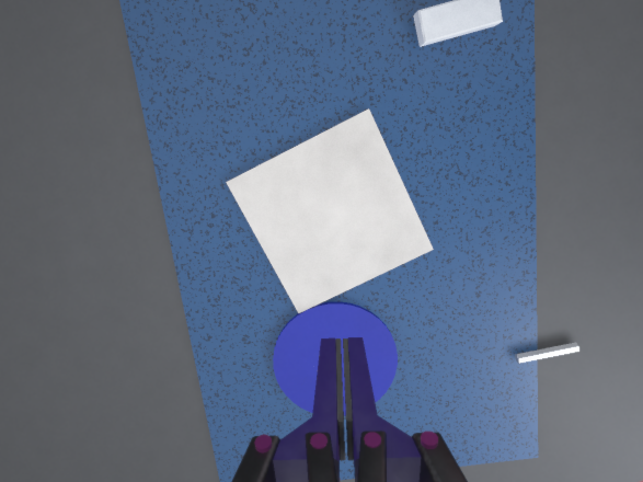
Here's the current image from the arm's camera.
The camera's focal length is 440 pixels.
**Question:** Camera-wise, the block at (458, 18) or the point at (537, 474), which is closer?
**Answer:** the block at (458, 18)

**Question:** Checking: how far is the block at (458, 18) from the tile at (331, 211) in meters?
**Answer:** roughly 0.141 m

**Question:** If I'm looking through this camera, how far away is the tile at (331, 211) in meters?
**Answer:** roughly 0.299 m

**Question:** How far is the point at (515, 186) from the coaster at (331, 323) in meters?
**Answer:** roughly 0.159 m

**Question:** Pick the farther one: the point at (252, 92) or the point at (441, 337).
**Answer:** the point at (441, 337)

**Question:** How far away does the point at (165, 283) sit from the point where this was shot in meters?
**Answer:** roughly 0.314 m

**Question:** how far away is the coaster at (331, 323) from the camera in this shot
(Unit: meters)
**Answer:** roughly 0.318 m

